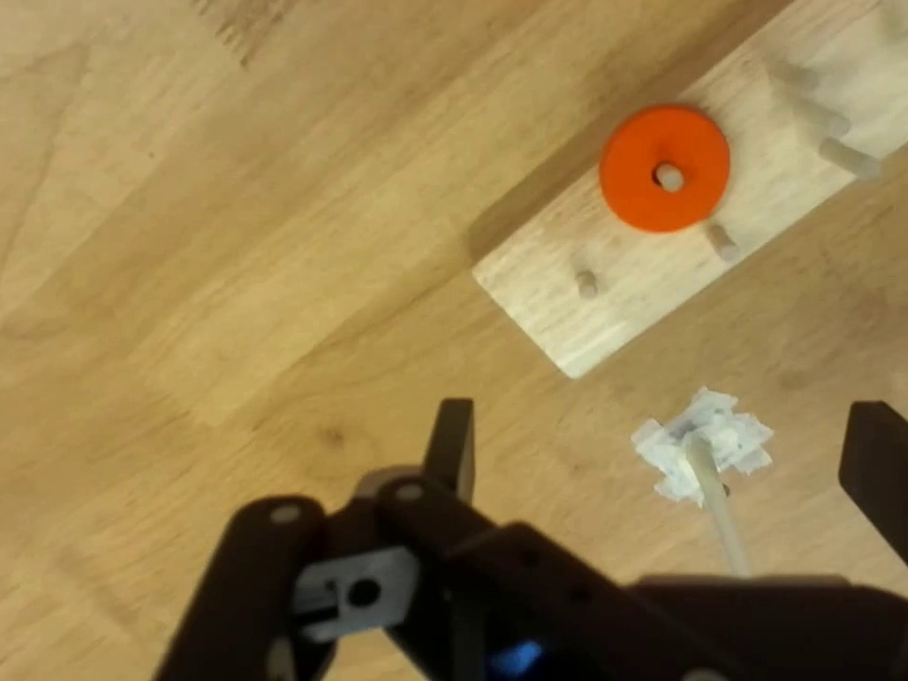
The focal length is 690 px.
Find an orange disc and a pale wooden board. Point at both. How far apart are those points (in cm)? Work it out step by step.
Orange disc: at (670, 135), depth ≈ 19.9 cm
Pale wooden board: at (863, 41), depth ≈ 19.4 cm
Difference in the image plane ≈ 5.8 cm
Depth difference = 19.9 − 19.4 = 0.5 cm
Distance = √(difference in the image plane² + depth difference²) = √(5.8² + 0.5²) = 5.8 cm
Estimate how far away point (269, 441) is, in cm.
27.2
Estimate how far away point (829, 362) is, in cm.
25.1
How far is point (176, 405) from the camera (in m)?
0.27
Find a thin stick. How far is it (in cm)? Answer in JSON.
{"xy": [699, 455], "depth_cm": 26.3}
